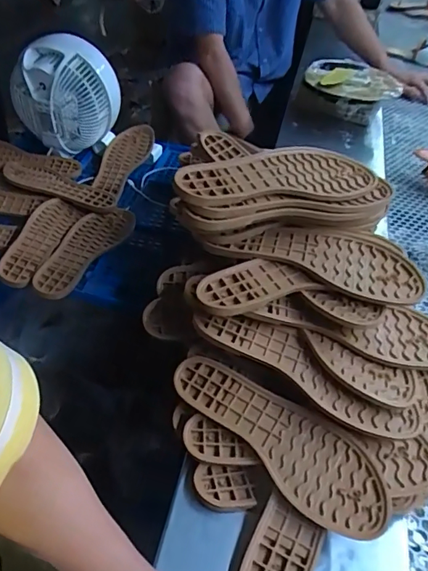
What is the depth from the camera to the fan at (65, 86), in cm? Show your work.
Edge pixels: (63, 32), (63, 156)
Physical size parallel to the image plane ≈ 23.8 cm
Size in pixels = 156 − 32 = 124 px
Focal length ≈ 470 px
Distance = focal length × physical size / size in pixels = 470 × 23.8 / 124 = 90.2 cm
